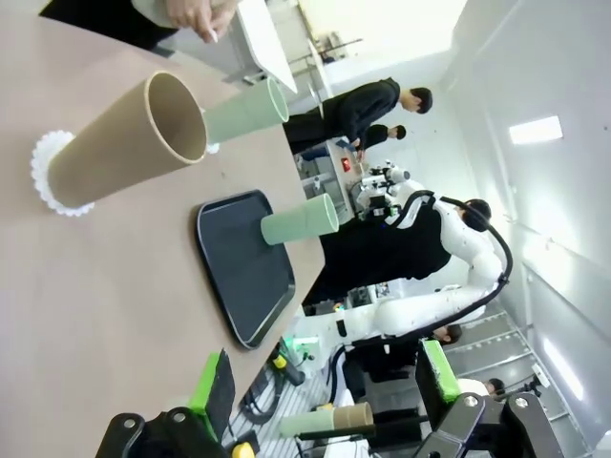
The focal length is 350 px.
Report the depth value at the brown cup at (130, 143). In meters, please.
0.242 meters
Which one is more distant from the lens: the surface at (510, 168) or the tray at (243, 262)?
the surface at (510, 168)
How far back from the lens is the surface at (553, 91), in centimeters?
226.0 centimeters
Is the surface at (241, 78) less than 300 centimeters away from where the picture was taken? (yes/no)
yes
